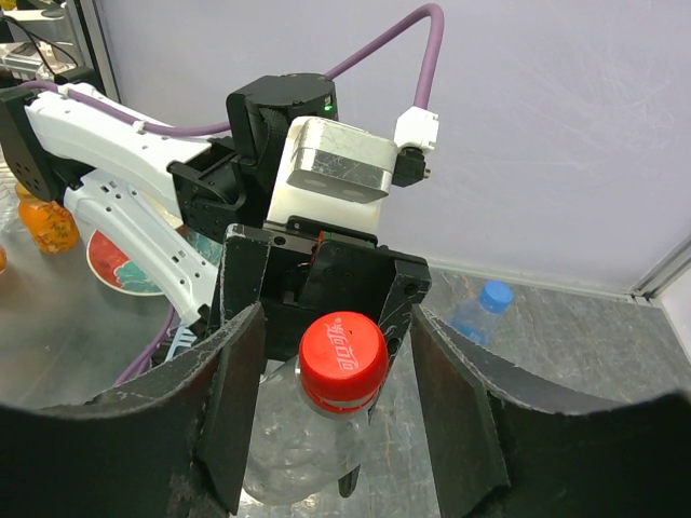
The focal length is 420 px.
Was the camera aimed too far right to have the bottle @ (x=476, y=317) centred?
no

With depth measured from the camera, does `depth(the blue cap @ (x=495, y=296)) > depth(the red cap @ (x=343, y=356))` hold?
yes

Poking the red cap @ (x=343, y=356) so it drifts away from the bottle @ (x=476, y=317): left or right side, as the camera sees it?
right

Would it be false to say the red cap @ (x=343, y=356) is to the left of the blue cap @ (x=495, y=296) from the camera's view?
no

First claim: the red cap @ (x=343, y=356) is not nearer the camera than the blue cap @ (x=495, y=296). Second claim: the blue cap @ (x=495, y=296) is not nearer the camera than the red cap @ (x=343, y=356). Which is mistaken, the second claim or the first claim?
the first claim

